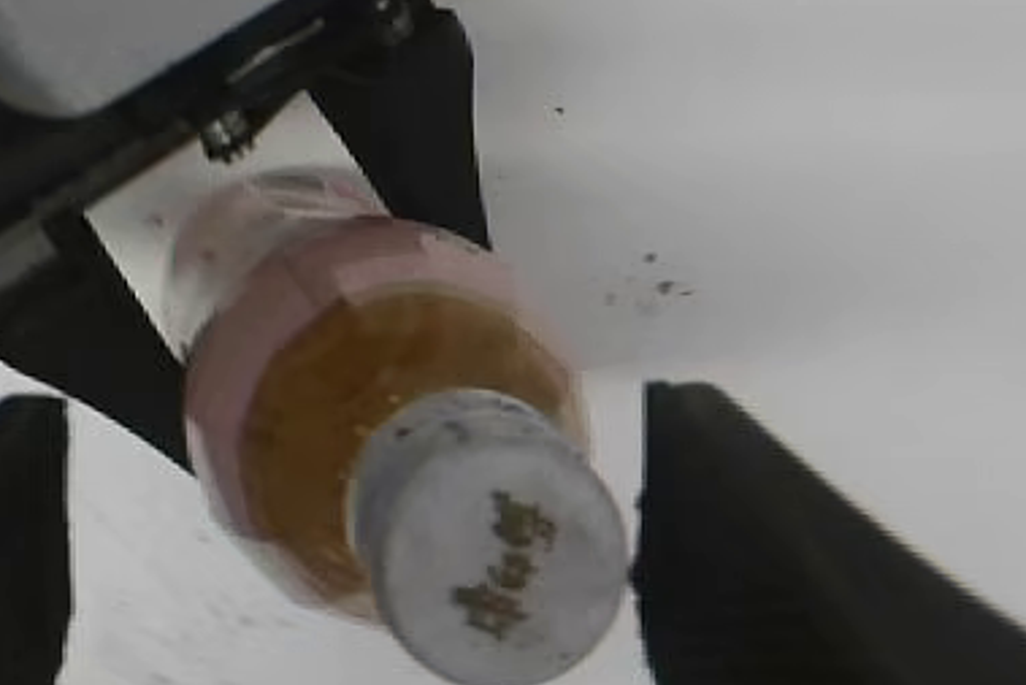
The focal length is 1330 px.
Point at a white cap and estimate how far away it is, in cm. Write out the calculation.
Position in the image: (488, 532)
Opposite edges: (400, 416), (573, 668)
Apparent size = √((573 - 400)² + (668 - 416)²) = 306 px
Actual size ≈ 3.4 cm
Depth = focal length × actual size / apparent size = 1330 × 3.4 / 306 = 14.8 cm
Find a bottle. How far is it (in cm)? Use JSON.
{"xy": [385, 426], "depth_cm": 16.3}
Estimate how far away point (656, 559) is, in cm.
11.6
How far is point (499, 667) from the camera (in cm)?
14.9
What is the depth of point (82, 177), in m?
0.228
